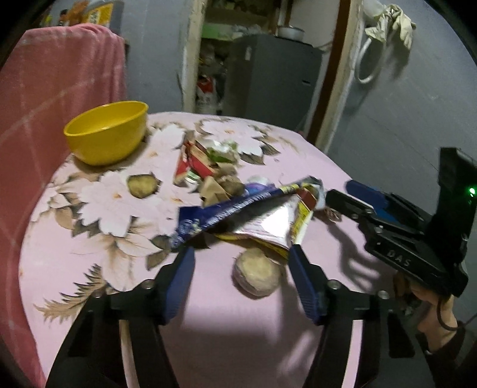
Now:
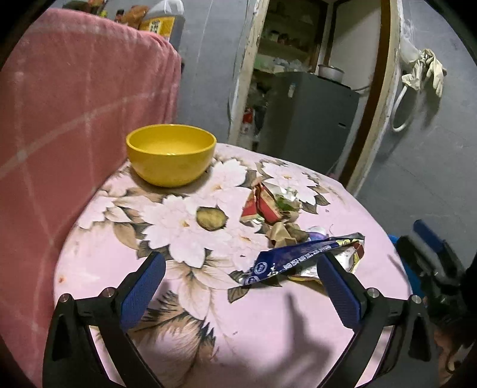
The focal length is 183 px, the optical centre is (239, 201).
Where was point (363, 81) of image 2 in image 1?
[326, 38]
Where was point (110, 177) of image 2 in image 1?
[57, 169]
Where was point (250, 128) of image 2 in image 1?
[212, 97]
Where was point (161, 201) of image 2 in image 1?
[98, 179]
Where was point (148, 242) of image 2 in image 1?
[82, 220]
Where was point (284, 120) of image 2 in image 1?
[244, 83]
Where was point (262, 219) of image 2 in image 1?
[198, 178]
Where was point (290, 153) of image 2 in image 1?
[254, 115]
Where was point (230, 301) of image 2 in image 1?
[148, 268]
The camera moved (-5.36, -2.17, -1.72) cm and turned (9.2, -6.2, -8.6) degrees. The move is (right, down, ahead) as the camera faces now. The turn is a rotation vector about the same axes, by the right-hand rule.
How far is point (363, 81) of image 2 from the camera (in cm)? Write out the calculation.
Match in image 1: (326, 38)
Lens distortion: too large to triangulate
Depth by eye ≈ 85.9 cm
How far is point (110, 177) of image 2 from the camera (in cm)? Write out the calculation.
Match in image 1: (57, 169)
Lens distortion: too large to triangulate
Depth by eye ≈ 22.3 cm
